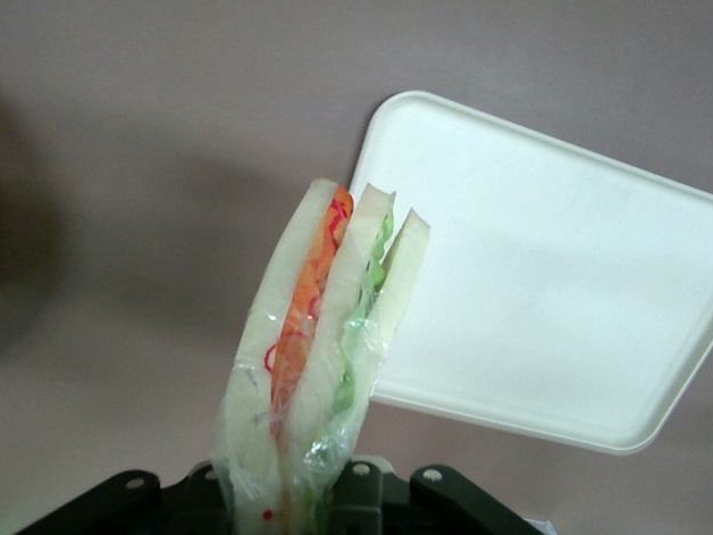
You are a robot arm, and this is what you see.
Range to the surface at (x=227, y=247) in m?
=> 0.371 m
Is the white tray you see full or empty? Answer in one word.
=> Empty
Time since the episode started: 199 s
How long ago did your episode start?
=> 199 seconds ago
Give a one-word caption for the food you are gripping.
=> Sandwich
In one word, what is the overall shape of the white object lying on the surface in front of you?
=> Rectangular
